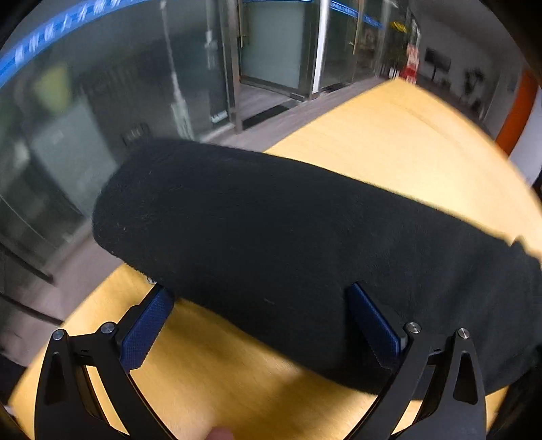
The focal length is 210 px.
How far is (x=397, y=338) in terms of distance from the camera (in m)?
0.06

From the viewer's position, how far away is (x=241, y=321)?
0.313 feet

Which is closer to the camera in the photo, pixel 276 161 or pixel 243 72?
pixel 276 161

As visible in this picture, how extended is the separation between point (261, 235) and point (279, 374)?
78mm

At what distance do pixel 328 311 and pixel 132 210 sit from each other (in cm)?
11.4

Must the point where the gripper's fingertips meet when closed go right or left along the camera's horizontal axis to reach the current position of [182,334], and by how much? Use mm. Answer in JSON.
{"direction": "left", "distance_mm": 46}

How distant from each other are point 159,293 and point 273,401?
3.37 inches

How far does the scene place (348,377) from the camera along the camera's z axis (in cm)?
8.1

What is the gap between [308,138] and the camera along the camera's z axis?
0.21 m

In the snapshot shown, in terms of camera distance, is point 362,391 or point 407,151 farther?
point 407,151

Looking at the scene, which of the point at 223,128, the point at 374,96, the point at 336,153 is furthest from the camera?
the point at 223,128

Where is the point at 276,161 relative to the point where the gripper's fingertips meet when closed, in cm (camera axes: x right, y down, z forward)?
(1.0, -7.7, 0.7)

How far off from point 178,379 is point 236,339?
44mm

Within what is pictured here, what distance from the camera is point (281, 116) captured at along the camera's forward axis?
1671 millimetres

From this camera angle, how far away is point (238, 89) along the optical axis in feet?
4.03

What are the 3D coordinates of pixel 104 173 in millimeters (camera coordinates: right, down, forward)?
(-932, -306, 967)

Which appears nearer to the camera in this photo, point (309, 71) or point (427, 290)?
point (427, 290)

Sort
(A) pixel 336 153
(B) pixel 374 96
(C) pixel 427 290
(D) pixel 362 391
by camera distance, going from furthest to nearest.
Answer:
(B) pixel 374 96
(A) pixel 336 153
(C) pixel 427 290
(D) pixel 362 391

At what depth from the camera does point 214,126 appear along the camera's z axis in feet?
4.61

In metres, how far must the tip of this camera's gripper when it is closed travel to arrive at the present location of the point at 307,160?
0.12

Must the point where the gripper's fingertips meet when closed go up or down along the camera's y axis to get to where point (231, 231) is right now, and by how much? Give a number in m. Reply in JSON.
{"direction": "up", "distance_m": 0.031}

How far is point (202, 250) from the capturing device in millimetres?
98

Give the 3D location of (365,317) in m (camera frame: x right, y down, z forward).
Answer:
(0.050, 0.045, 0.086)

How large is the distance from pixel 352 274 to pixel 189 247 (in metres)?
0.09

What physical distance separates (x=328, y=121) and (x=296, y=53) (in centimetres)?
199.7

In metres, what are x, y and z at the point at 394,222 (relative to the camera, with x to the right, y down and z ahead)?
(0.092, -0.001, 0.126)

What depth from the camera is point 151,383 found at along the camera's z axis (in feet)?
0.28
